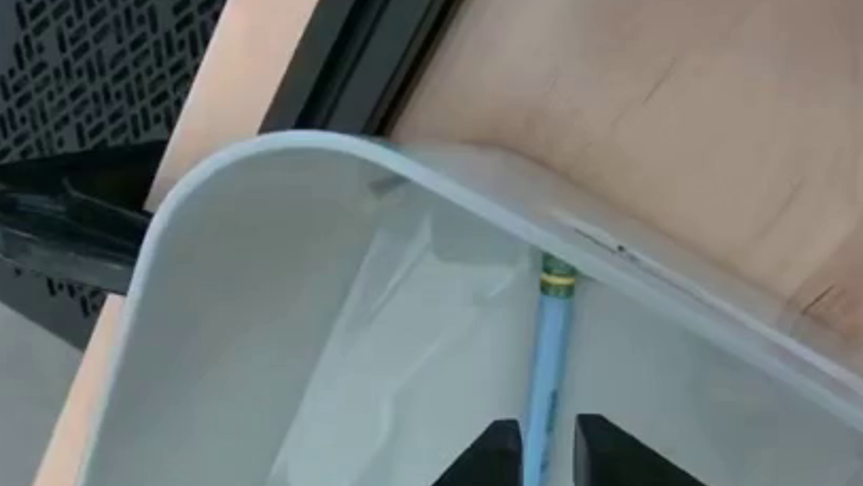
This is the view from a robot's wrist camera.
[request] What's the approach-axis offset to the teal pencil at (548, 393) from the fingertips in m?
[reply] 0.051
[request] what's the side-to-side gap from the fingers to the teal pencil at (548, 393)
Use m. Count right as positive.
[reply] +0.006
